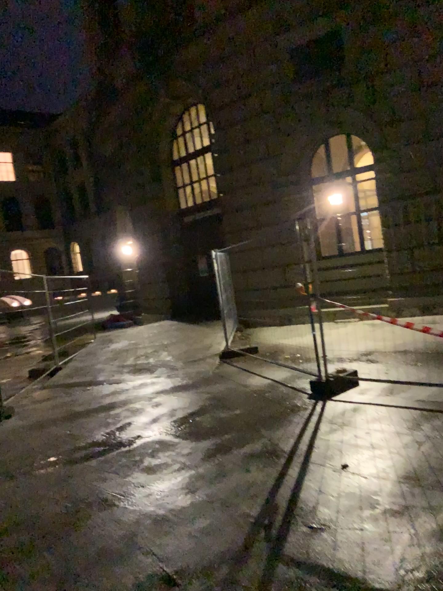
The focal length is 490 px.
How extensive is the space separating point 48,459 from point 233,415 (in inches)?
70.2

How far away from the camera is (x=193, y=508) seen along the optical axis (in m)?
3.12

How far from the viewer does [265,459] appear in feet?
12.5

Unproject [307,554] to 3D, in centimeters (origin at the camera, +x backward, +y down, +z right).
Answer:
(-249, 134, 44)

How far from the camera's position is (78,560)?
2.69m

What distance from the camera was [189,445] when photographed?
4.28m

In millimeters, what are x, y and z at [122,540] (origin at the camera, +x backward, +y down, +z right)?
(-2846, 1451, -567)

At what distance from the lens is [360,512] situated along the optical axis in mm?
2838

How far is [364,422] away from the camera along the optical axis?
4340mm

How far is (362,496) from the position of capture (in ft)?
9.94

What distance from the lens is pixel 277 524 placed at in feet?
9.25

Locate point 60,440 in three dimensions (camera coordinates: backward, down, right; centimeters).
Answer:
(-493, 152, -161)

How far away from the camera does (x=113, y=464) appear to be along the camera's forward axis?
4.08m

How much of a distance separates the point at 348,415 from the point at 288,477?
1.37m
